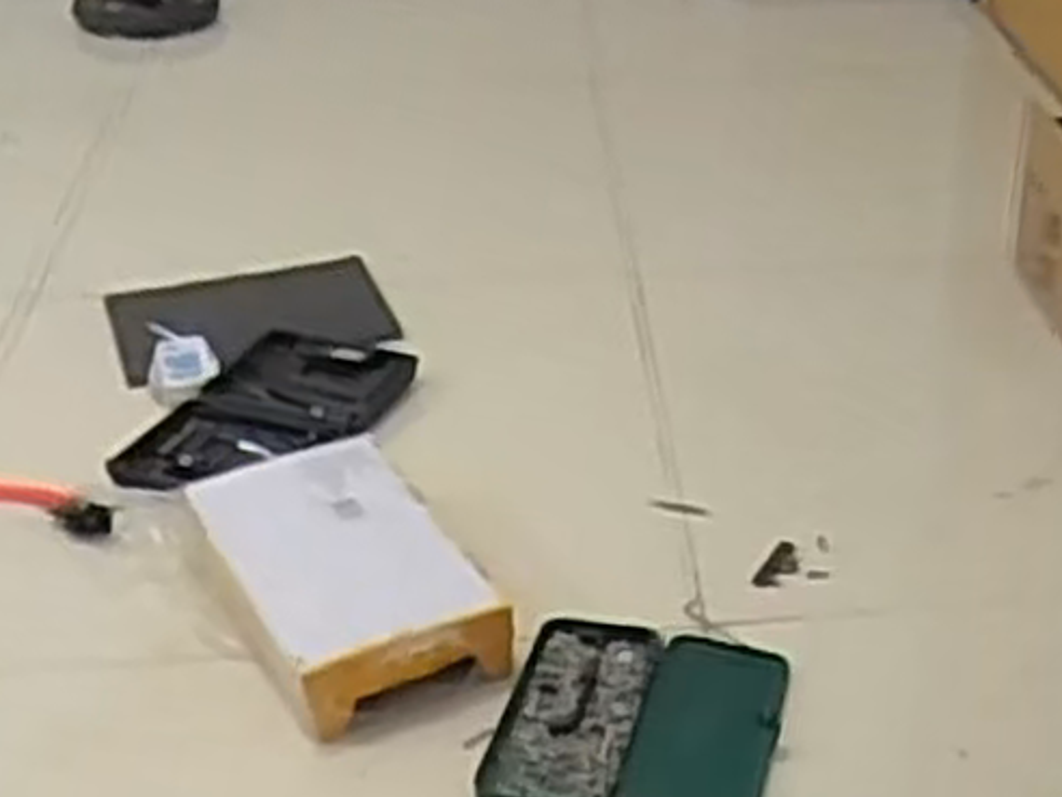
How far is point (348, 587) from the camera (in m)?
1.575
